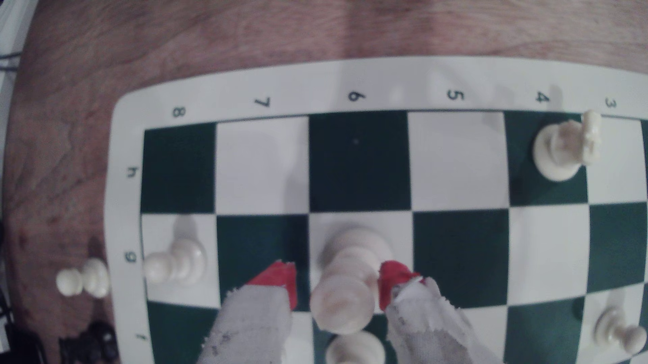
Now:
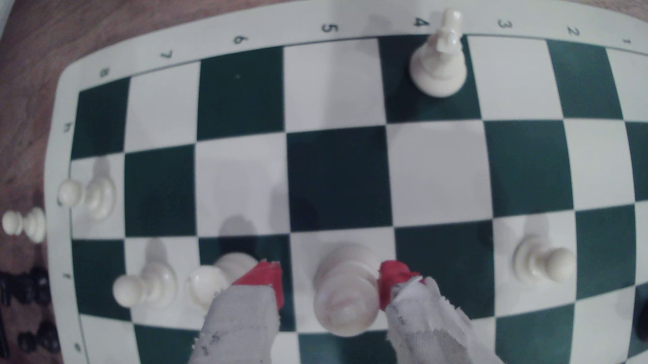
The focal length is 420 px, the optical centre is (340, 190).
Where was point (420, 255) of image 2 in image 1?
[526, 329]
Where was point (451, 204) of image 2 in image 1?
[556, 283]
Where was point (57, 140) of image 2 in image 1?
[118, 186]
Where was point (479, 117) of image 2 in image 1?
[586, 202]
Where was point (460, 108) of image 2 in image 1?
[572, 192]
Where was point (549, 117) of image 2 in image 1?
[636, 200]
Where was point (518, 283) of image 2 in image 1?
[595, 347]
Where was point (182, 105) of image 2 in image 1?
[290, 169]
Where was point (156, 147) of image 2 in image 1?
[258, 213]
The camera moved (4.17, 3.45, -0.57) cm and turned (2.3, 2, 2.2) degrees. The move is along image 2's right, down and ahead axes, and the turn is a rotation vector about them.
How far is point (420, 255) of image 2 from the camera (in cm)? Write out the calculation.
Match in image 1: (526, 329)
Lens distortion: too large to triangulate
Estimated depth: about 14.7 cm
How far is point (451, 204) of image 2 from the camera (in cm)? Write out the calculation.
Match in image 1: (556, 283)
Lens distortion: too large to triangulate
Estimated depth: about 14.8 cm
